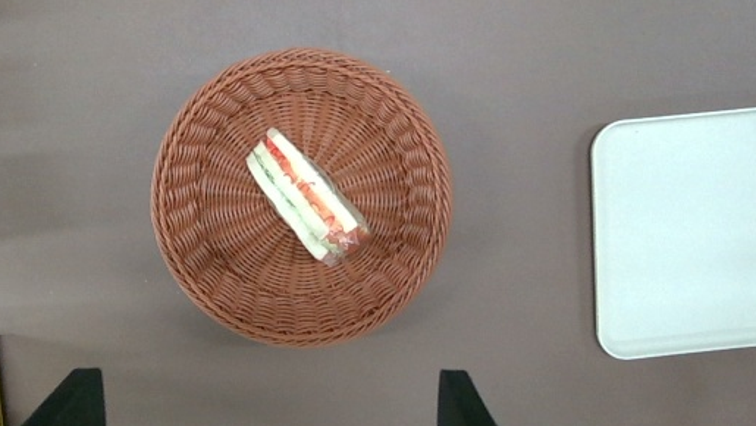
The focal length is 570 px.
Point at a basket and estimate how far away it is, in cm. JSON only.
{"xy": [234, 254], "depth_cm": 60.3}
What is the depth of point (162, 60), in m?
0.591
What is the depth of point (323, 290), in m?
0.607
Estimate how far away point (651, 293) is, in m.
0.628
